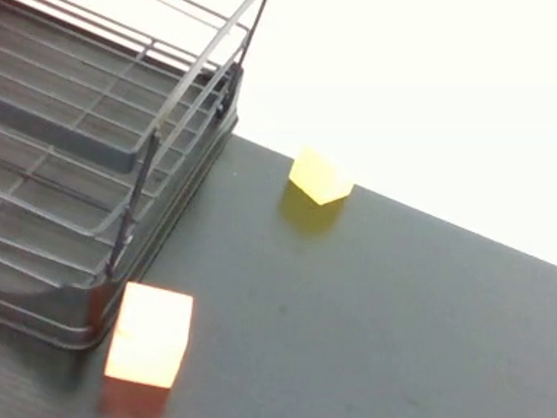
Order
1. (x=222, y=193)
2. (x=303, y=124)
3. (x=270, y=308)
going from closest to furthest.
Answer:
(x=270, y=308) < (x=222, y=193) < (x=303, y=124)

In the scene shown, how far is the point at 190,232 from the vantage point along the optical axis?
58.4 centimetres

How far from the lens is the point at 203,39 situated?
70.3cm

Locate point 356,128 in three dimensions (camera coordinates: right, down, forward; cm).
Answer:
(6.2, -6.4, 70.2)

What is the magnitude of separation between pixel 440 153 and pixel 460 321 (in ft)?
0.51

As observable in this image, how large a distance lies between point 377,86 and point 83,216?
0.26m

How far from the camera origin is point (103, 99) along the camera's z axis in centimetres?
65.2

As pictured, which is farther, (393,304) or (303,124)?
(303,124)

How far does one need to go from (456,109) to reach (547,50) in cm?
7.9

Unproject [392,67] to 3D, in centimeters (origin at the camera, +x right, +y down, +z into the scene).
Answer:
(8.6, -10.6, 67.1)

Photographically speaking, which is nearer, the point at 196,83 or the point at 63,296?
the point at 63,296

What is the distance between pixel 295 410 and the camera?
1.618ft

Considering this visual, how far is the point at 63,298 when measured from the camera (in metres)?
0.47

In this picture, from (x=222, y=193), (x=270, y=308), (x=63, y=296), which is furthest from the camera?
(x=222, y=193)

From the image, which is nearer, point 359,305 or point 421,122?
point 359,305

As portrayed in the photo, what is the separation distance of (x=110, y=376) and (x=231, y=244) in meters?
0.15

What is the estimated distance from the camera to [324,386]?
51.5 cm

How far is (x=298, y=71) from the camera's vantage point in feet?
2.25

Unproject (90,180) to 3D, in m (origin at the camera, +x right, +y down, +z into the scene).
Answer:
(-0.121, -0.018, 0.579)

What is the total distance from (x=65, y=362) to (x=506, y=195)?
397mm

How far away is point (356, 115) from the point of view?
69.6 cm

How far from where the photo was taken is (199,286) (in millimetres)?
547

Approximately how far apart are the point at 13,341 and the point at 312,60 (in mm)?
325
